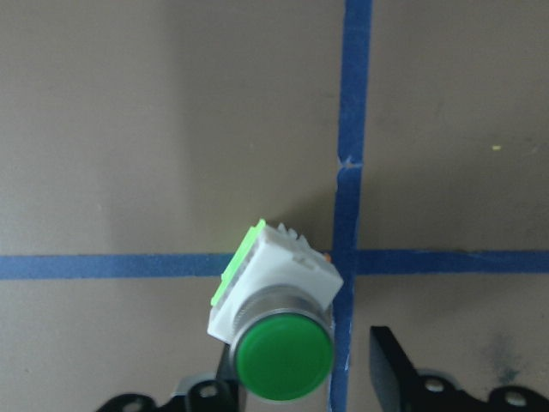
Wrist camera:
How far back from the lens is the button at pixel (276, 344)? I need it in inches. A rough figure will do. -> ~5 in
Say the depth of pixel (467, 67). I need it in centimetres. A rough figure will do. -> ~15 cm
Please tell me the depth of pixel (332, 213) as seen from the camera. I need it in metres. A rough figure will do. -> ~0.16 m
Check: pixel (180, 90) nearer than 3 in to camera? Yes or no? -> no
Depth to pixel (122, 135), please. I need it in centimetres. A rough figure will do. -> ~14 cm
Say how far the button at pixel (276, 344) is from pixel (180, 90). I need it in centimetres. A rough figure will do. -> ~9 cm
